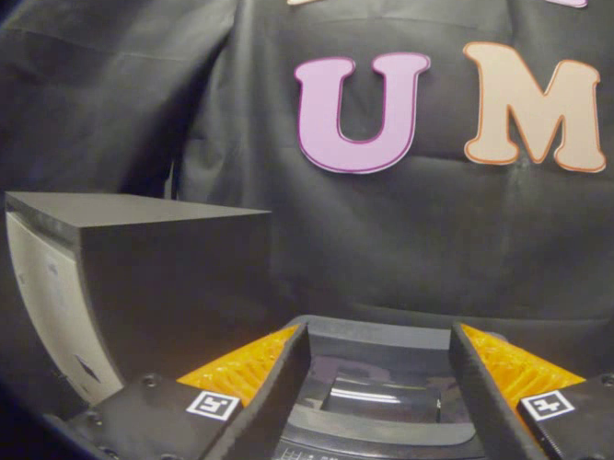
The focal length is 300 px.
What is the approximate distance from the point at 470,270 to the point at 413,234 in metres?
0.137

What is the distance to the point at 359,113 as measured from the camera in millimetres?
541

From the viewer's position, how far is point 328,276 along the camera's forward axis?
1.973 ft

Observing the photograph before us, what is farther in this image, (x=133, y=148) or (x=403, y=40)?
(x=133, y=148)

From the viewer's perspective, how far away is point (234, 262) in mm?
357

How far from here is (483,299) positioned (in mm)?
494

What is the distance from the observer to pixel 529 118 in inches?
16.23

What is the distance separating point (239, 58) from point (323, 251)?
21.90 inches

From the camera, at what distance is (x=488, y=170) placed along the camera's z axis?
18.18 inches

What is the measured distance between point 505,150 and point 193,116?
0.681 m

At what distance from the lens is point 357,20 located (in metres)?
0.516

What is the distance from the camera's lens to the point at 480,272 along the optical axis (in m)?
0.491

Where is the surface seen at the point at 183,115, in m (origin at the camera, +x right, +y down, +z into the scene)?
(-0.305, -0.289, 0.618)

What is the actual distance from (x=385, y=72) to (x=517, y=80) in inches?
10.68

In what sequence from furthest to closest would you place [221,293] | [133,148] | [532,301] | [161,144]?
[161,144] > [133,148] > [532,301] > [221,293]

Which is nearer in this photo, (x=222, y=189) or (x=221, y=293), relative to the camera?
(x=221, y=293)

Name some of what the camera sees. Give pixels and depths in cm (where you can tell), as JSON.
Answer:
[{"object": "washer", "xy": [383, 411]}, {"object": "booth wall", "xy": [483, 264], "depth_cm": 48.7}, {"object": "box", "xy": [160, 281], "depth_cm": 24.3}]

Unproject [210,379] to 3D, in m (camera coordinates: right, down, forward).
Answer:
(-0.042, 0.065, 0.099)
